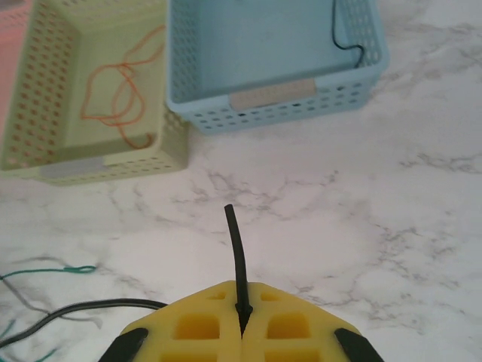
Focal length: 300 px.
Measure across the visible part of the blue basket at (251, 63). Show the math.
Physical span ≈ 21.0 cm
Edges: (168, 67), (386, 67)
Span in the image = 386 − 168 = 218 px
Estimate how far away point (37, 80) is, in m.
0.397
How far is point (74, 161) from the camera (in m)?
0.307
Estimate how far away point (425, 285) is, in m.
0.268
